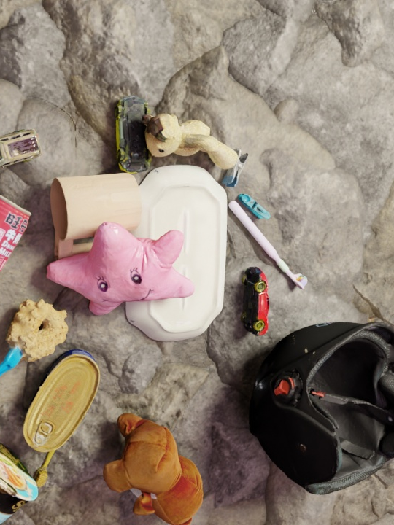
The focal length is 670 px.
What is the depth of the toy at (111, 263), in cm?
89.2
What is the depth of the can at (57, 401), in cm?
94.3
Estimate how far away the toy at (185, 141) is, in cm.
91.6
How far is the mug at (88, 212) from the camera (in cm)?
90.4
